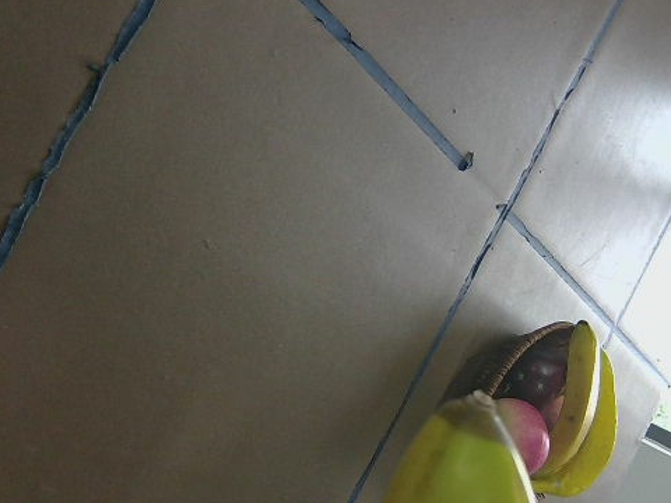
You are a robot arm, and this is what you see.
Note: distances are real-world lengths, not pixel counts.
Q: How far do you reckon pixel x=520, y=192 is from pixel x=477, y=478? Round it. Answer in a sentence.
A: The distance separating pixel x=520, y=192 and pixel x=477, y=478 is roughly 55 cm.
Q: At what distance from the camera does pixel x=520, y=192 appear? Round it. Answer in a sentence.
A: The scene depth at pixel x=520, y=192 is 64 cm.
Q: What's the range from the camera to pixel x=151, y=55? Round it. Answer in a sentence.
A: The photo places pixel x=151, y=55 at a depth of 36 cm.
